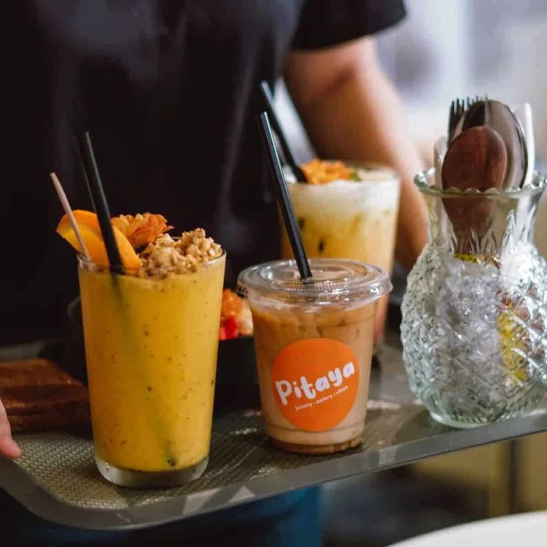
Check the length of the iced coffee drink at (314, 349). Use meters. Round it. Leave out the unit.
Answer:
0.12
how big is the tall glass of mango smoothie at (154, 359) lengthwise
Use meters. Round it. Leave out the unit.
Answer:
0.15
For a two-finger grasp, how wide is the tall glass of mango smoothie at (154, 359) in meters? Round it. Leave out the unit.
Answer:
0.08
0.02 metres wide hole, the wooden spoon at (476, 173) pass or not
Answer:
No
